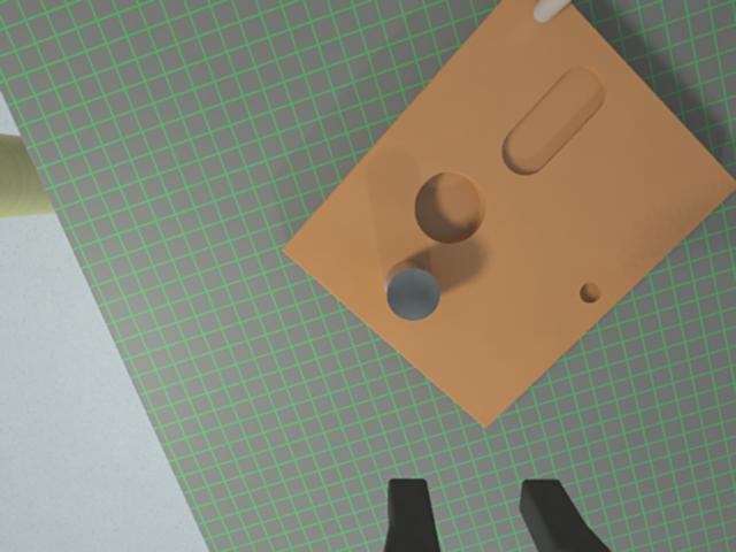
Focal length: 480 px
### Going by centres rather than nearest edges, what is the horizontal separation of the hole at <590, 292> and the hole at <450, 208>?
7 centimeters.

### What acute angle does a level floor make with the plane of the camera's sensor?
11°.

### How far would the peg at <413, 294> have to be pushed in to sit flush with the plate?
2 centimeters.

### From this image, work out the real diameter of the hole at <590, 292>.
1 centimeter.

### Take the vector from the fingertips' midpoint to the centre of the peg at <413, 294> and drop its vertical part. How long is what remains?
4 centimeters.

